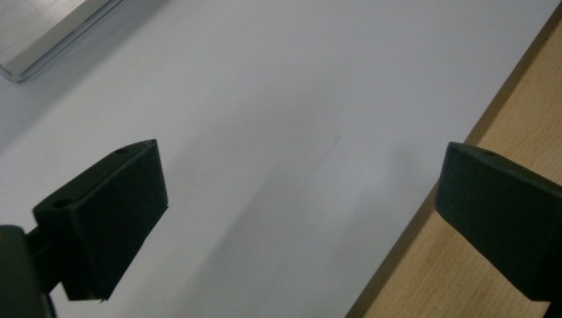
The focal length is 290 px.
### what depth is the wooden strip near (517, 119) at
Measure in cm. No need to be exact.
13cm, roughly.

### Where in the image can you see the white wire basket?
I don't see a white wire basket.

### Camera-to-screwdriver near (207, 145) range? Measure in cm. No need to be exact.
No screwdriver in view, so I can't say.

